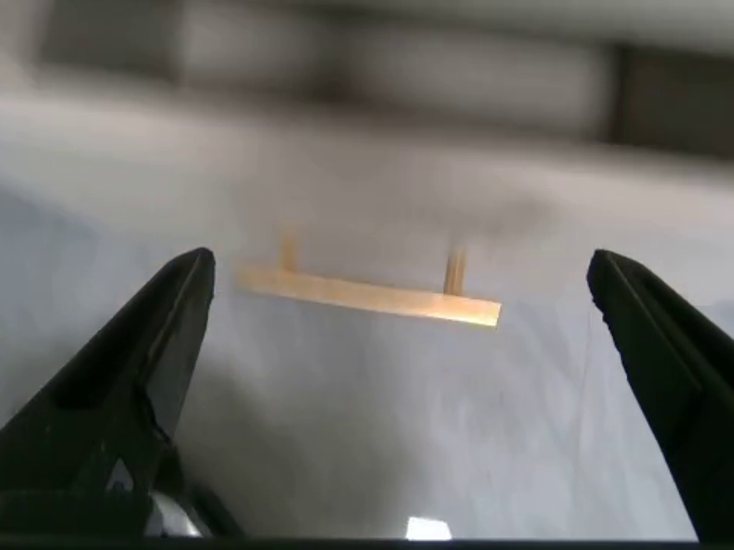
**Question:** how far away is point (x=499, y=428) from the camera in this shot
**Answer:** 25.4 inches

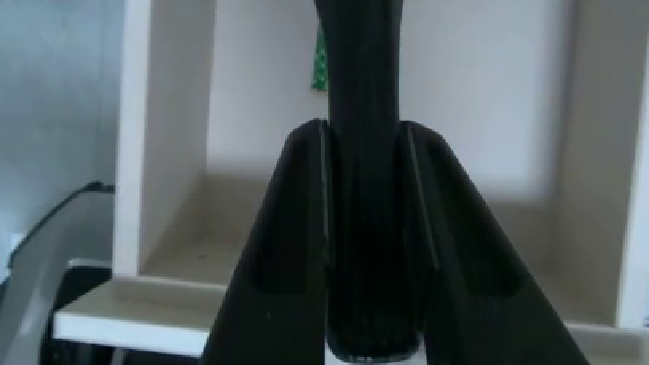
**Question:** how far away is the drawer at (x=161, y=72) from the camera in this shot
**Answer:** 13.5 inches

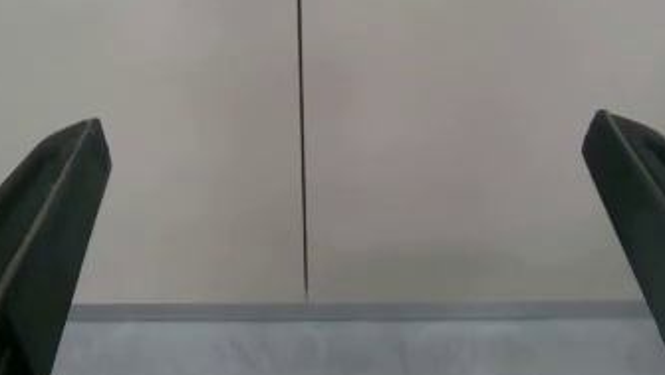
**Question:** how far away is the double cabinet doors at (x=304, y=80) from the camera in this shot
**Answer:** 20.0 inches

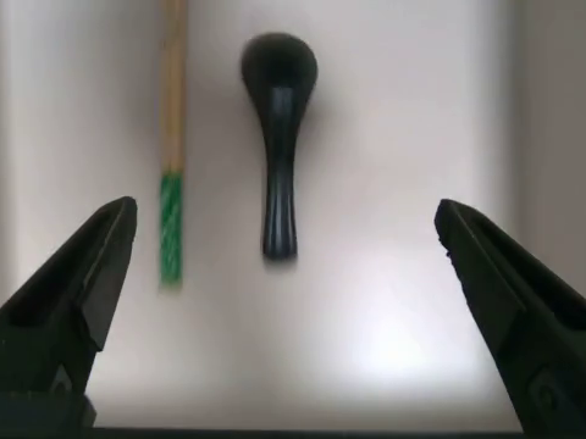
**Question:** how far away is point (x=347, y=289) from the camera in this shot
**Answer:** 9.6 inches

